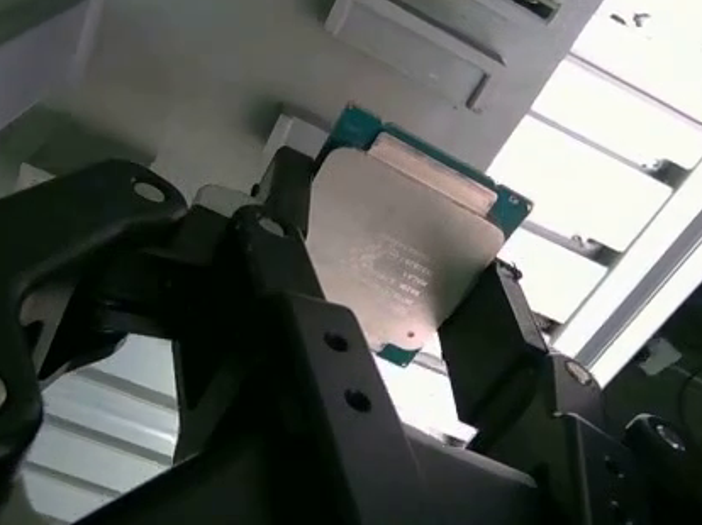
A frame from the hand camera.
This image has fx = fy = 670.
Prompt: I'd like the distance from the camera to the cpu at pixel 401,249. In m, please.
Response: In camera coordinates, the cpu at pixel 401,249 has a depth of 0.142 metres.

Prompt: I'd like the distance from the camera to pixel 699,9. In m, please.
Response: In camera coordinates, pixel 699,9 has a depth of 0.218 metres.

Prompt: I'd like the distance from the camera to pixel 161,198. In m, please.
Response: In camera coordinates, pixel 161,198 has a depth of 0.104 metres.

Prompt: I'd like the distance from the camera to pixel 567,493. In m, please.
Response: In camera coordinates, pixel 567,493 has a depth of 0.085 metres.

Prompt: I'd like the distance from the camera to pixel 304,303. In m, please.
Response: In camera coordinates, pixel 304,303 has a depth of 0.089 metres.

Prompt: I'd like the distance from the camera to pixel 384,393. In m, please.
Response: In camera coordinates, pixel 384,393 has a depth of 0.081 metres.

